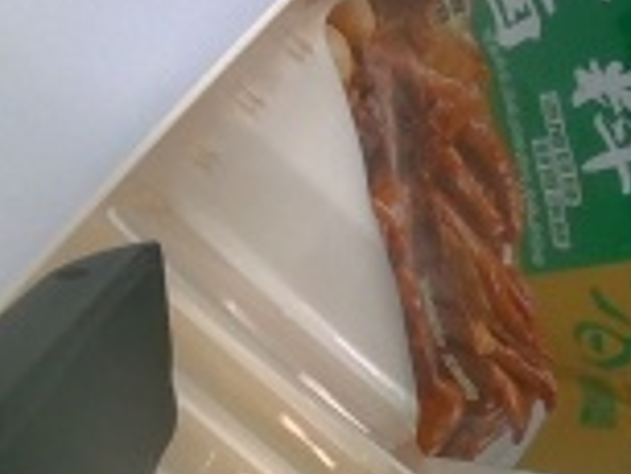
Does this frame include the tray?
Yep.
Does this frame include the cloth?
Nope.
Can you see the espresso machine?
Nope.
